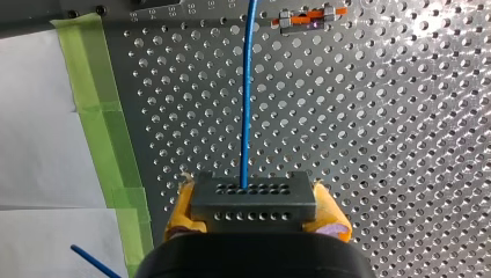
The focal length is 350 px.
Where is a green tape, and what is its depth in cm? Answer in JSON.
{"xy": [80, 31], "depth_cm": 36.1}
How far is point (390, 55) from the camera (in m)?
0.345
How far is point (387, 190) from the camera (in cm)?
39.1
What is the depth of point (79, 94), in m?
0.383
